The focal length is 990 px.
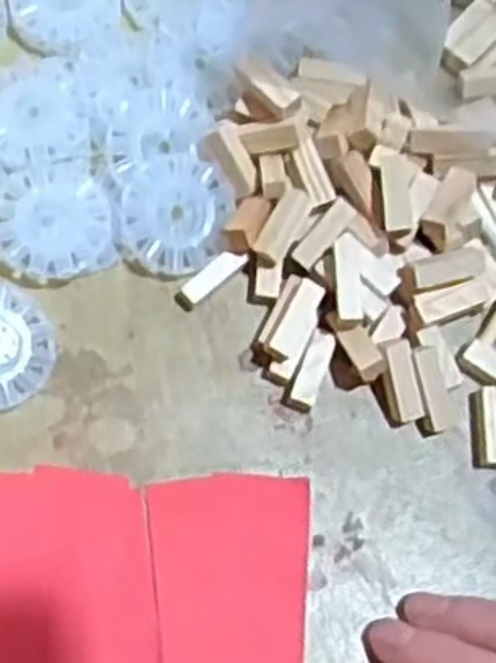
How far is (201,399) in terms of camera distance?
12.60 inches

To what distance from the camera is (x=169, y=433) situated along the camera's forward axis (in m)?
0.315

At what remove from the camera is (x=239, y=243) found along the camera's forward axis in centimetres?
32.2

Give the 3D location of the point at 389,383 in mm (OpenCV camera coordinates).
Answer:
(44, 16, 318)

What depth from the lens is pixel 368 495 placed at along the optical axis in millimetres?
318

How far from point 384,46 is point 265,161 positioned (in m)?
0.063

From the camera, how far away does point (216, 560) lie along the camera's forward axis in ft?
1.003

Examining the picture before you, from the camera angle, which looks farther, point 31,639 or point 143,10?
point 143,10

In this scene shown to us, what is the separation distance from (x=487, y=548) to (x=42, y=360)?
14.9 centimetres

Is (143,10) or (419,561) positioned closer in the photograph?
(419,561)

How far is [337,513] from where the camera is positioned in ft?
1.033

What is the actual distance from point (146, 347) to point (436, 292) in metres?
0.094

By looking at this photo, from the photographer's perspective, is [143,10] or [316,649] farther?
[143,10]

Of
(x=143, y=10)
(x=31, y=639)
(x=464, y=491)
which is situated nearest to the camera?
(x=31, y=639)

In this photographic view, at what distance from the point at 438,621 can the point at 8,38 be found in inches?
9.49

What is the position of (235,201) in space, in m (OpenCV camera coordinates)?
(-0.004, -0.044, 0.334)

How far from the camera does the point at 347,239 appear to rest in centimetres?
32.1

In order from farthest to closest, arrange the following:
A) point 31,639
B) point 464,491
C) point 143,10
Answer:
point 143,10 → point 464,491 → point 31,639

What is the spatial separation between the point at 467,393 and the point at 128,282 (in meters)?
0.116

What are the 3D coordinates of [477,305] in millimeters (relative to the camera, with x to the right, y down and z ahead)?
(74, -9, 332)

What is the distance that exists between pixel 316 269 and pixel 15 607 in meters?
0.139

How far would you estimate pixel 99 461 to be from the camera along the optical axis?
1.013 feet

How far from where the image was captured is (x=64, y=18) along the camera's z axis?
1.131ft
